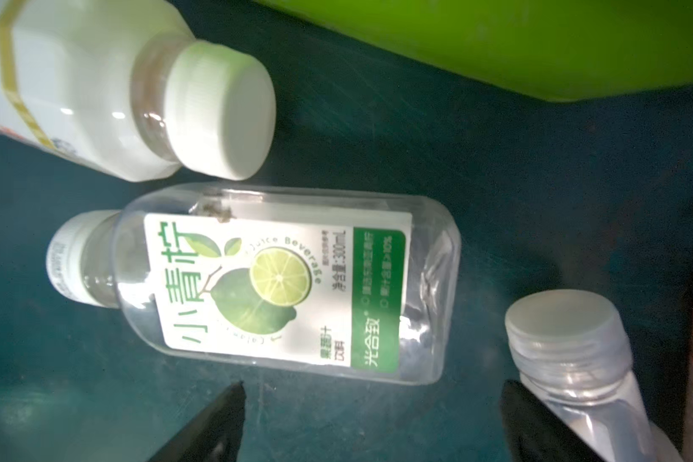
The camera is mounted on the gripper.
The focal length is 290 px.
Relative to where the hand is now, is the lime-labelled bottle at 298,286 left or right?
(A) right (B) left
B
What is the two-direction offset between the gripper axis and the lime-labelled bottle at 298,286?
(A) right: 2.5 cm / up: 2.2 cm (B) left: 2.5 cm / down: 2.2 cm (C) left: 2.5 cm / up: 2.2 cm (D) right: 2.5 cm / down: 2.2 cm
C
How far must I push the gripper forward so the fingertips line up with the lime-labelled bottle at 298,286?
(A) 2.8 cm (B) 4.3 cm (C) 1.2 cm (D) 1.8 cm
A
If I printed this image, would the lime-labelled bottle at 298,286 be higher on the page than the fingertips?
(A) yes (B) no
A
